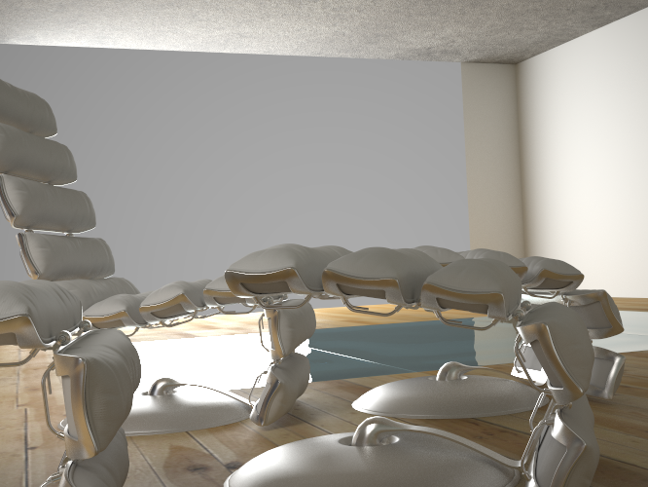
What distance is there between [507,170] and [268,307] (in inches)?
312

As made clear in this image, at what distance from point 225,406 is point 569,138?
22.1 feet

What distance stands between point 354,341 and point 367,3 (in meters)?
3.32

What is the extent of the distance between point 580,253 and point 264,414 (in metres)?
6.67

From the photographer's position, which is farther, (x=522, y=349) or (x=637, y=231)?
(x=637, y=231)

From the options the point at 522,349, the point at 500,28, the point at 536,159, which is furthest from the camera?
the point at 536,159

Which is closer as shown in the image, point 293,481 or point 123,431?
point 293,481

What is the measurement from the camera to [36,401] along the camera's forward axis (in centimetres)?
282

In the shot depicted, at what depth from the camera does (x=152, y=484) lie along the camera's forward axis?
1.63m

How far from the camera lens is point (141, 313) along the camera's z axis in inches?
84.4

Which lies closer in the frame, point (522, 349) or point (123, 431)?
point (123, 431)

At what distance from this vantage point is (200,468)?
1.75 meters

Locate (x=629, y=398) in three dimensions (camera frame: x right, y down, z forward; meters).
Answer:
(0.83, 0.42, 2.33)

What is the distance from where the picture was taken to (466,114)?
895cm

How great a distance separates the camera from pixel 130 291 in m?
2.55

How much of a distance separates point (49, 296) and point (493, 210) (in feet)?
26.4

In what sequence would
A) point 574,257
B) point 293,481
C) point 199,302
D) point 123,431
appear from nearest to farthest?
point 293,481, point 123,431, point 199,302, point 574,257

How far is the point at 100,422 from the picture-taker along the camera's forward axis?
1.05 meters

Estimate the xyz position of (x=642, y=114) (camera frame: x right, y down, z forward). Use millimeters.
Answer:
(2720, -1100, 7359)

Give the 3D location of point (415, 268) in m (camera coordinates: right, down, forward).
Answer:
(0.16, 0.04, 1.51)

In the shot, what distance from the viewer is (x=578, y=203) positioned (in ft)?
27.0

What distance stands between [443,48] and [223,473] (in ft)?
23.5

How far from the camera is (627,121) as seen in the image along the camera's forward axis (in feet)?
24.8
